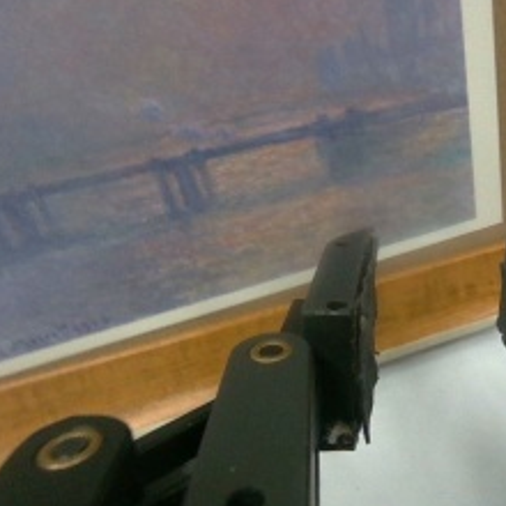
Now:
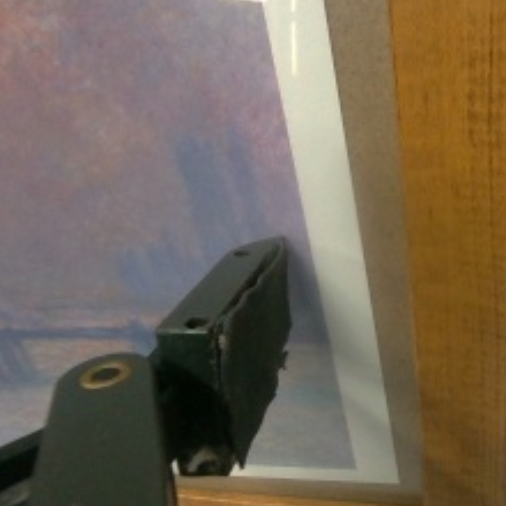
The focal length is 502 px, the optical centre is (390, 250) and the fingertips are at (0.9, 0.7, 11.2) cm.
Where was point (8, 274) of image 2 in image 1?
[206, 87]
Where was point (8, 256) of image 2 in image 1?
[212, 66]
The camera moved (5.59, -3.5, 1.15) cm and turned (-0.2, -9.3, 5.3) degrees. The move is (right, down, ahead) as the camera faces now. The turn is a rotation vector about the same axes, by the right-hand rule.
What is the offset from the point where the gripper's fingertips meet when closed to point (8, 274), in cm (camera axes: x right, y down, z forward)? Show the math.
In image 1: (206, 87)
Lens distortion: small
Corrected for the turn = (206, 87) rotated by (0.2, 9.3, -5.3) degrees = (280, 106)
Disparity in x = 280 − 8 = 272 px
Pixels from centre = 280 − 390 = -110 px
Depth = (focal length × move right − pixels from centre × move ahead) ÷ disparity = (502 × 5.59 − (-110) × 1.15) ÷ 272 = (2806.18 − (-126.5)) ÷ 272 = 2932.68 ÷ 272 = 10.8 cm
Right of the camera = (x − centre x) × depth ÷ focal length = (8 − 390) × 10.8 ÷ 502 = -8.2 cm
Down from the camera = (y − centre y) × depth ÷ focal length = (274 − 250) × 10.8 ÷ 502 = 0.5 cm
Offset = (right, down, depth) − fingertips = (-8.2, 0.5, 10.8) − (0.9, 0.7, 11.2) = (-9.1, -0.2, -0.4) cm
Would closing now pinch that exact spot? no
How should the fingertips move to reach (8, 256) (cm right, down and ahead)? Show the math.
In image 1: (212, 66)
Lens distortion: small
Corrected for the turn = (212, 66) rotated by (0.2, 9.3, -5.3) degrees = (284, 85)
Disparity in x = 284 − 8 = 276 px
Pixels from centre = 284 − 390 = -106 px
Depth = (focal length × move right − pixels from centre × move ahead) ÷ disparity = (502 × 5.59 − (-106) × 1.15) ÷ 276 = (2806.18 − (-121.9)) ÷ 276 = 2928.08 ÷ 276 = 10.6 cm
Right of the camera = (x − centre x) × depth ÷ focal length = (8 − 390) × 10.6 ÷ 502 = -8.1 cm
Down from the camera = (y − centre y) × depth ÷ focal length = (256 − 250) × 10.6 ÷ 502 = 0.1 cm
Offset = (right, down, depth) − fingertips = (-8.1, 0.1, 10.6) − (0.9, 0.7, 11.2) = (-9.0, -0.6, -0.6) cm
Would closing now pinch that exact spot? no
